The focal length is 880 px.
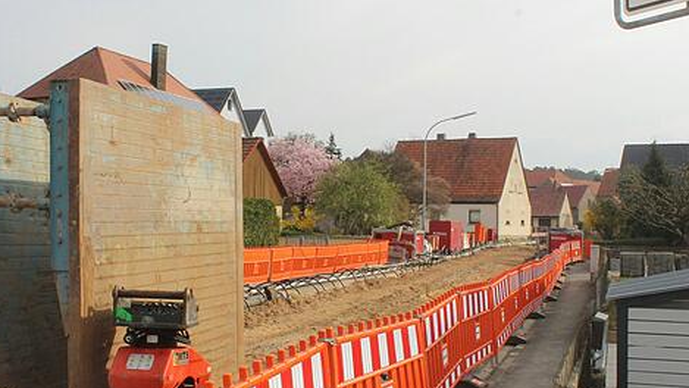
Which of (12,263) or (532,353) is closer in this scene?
(12,263)

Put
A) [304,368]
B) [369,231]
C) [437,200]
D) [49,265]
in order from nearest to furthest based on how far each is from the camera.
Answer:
[304,368], [49,265], [369,231], [437,200]

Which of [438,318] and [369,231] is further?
[369,231]

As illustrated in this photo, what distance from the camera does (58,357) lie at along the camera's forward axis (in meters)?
9.32

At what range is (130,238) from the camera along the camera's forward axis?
857 cm

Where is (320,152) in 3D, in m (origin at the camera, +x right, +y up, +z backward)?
(-1.93, 3.43, -72.12)

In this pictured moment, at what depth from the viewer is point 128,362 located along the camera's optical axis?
7754 millimetres

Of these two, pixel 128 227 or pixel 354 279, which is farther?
pixel 354 279

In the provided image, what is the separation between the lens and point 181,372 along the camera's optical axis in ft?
26.2

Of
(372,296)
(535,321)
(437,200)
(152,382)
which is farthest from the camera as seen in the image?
(437,200)

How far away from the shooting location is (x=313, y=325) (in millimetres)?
18752

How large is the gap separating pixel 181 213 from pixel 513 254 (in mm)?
46104

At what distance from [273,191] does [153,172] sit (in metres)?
45.8

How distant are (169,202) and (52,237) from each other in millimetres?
1822

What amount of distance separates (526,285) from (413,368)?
36.5 feet

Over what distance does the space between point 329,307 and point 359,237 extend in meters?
28.2

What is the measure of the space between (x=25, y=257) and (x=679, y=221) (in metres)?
25.4

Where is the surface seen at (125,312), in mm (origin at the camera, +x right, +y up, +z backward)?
(-1955, -1056, -7853)

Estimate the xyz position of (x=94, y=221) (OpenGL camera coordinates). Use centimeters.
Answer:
(-225, -24, -791)

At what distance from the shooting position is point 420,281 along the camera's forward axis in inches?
1247

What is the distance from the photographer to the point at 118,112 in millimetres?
8432

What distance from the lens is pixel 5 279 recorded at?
28.1 ft

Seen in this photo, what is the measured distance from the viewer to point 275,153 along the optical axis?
71.3 meters
